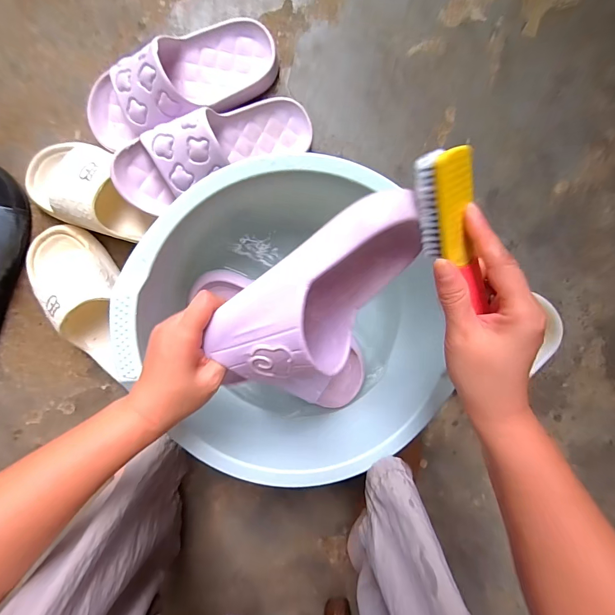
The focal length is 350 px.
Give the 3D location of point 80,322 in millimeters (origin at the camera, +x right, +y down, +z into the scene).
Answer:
(-289, 19, 445)

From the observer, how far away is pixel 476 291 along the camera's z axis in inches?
10.51

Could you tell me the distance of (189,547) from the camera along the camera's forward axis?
54.4 centimetres

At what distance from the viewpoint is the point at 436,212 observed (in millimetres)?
248

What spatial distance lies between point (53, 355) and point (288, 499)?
1.353 feet

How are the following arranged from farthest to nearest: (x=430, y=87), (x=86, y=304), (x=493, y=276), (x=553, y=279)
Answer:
(x=553, y=279) > (x=430, y=87) > (x=86, y=304) > (x=493, y=276)

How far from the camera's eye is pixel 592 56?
50.0cm

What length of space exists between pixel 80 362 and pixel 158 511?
0.803 feet

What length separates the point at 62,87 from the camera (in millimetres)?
461

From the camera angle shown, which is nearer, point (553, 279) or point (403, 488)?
point (403, 488)

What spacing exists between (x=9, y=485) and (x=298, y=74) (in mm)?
544

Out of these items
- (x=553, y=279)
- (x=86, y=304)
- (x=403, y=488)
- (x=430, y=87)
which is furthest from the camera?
(x=553, y=279)

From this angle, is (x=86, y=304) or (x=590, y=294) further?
(x=590, y=294)

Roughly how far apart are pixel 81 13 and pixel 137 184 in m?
0.250

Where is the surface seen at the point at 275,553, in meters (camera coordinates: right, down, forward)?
(-0.052, 0.398, 0.565)

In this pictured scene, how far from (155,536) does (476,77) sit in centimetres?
70.6

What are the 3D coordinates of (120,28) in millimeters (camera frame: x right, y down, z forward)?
(-243, -362, 454)

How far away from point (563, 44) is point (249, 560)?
90.6 cm

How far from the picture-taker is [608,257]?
0.542m

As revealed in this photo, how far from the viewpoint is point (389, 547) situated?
0.328m

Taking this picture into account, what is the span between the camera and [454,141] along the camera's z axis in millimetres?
500

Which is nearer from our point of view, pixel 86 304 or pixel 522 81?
pixel 86 304

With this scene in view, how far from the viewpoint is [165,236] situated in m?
0.352
